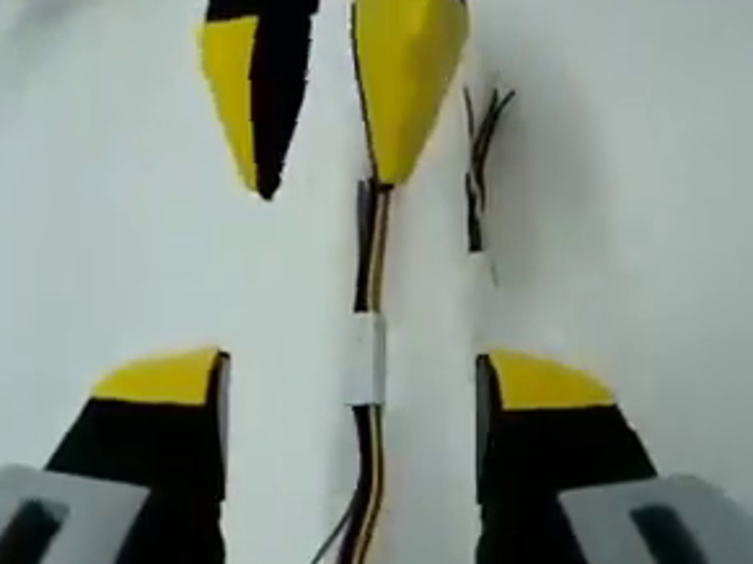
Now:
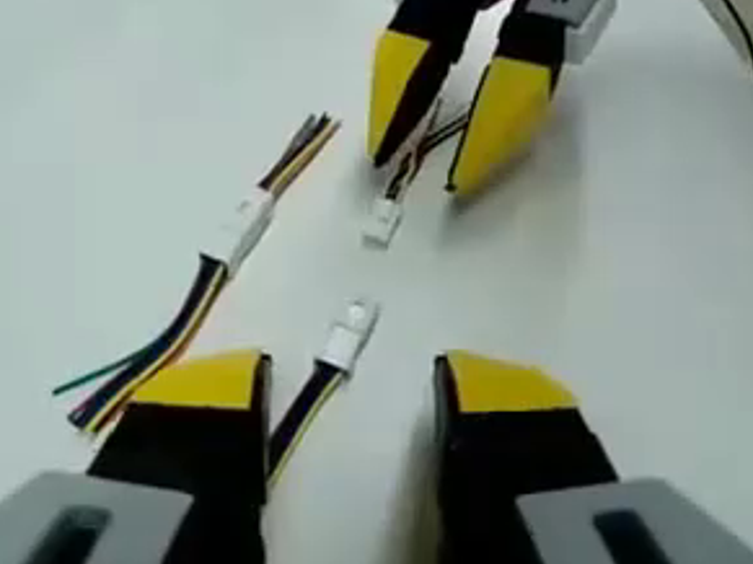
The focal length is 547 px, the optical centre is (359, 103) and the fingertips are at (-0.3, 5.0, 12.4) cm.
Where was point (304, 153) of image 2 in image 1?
[375, 243]
